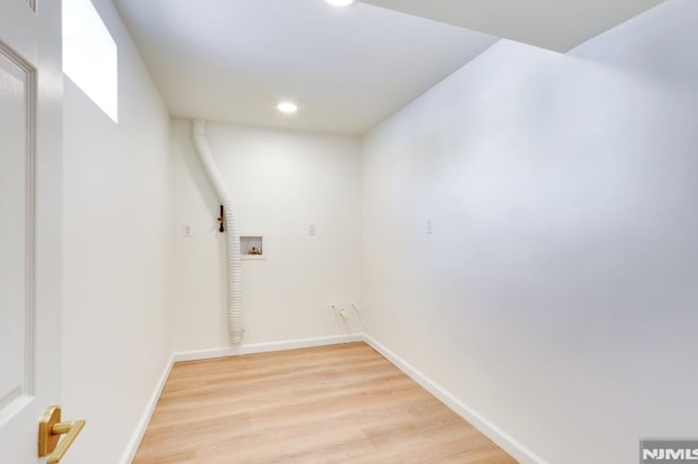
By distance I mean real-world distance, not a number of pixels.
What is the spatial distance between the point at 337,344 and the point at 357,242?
1.18m

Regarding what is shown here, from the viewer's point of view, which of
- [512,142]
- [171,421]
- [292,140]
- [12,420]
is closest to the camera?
[12,420]

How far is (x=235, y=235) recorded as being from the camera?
322cm

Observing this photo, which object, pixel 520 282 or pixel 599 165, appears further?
pixel 520 282

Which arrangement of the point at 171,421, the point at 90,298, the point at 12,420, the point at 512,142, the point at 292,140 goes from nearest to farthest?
the point at 12,420, the point at 90,298, the point at 512,142, the point at 171,421, the point at 292,140

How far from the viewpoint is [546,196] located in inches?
64.1

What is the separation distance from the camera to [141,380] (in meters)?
1.99

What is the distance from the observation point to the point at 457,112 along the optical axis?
225 centimetres

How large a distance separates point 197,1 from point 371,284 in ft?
9.18

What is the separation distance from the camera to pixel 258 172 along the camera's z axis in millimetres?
3396

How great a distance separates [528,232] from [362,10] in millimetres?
1437

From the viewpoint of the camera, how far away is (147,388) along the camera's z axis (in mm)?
2143

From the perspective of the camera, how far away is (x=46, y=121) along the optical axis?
2.14 feet

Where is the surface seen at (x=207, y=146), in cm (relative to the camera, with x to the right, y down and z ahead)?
(-140, -85, 321)

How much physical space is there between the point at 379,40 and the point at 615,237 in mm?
1563

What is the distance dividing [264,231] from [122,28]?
205 cm

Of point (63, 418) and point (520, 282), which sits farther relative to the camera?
point (520, 282)

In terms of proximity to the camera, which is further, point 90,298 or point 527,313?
point 527,313

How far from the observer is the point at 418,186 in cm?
268

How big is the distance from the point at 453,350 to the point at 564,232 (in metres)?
1.16

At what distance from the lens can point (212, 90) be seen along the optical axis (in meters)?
2.52

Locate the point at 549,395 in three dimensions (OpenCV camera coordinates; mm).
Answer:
(1014, 824, 1612)

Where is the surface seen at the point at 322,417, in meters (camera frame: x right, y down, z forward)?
(-0.18, 1.27, 2.20)
